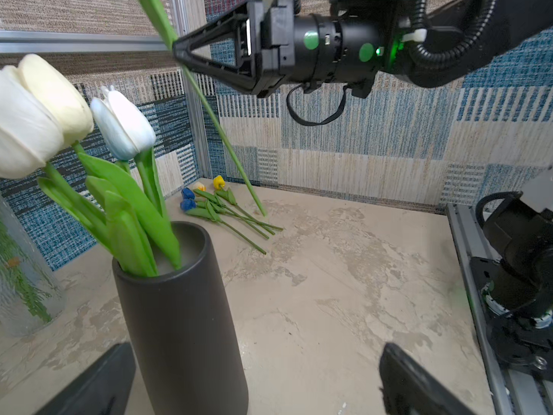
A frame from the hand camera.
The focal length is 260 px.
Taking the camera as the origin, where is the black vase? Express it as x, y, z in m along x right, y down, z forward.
(-0.053, 0.069, 0.177)

